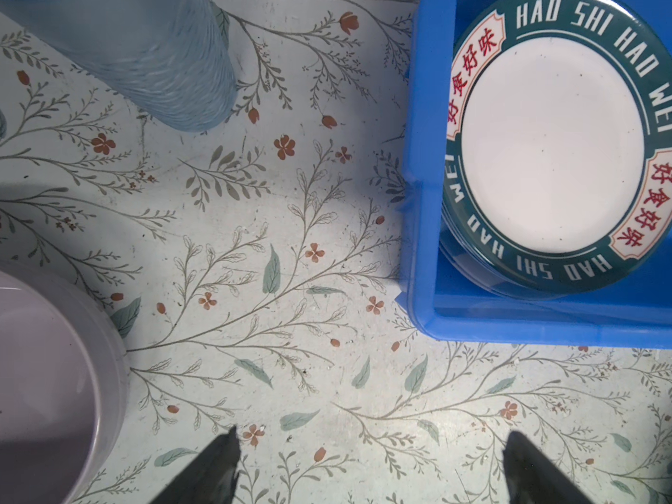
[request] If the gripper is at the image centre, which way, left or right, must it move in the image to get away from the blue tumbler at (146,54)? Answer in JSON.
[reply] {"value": "right"}
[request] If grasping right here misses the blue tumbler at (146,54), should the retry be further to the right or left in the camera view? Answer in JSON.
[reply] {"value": "left"}
